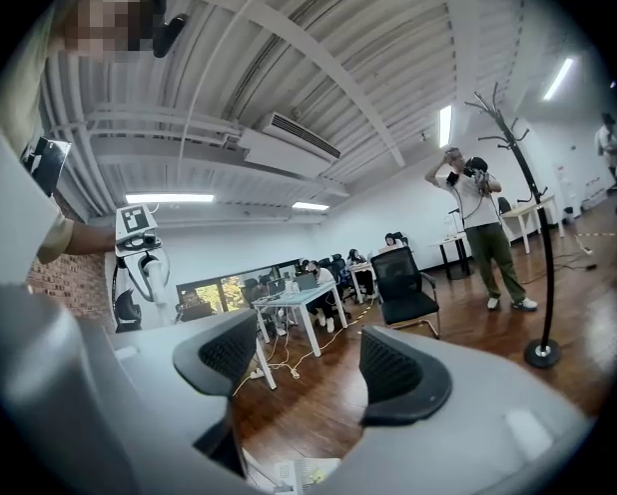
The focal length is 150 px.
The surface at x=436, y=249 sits nine feet from the camera.
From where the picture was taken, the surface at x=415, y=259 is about eleven feet away.
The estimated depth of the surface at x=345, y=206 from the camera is fourteen feet.
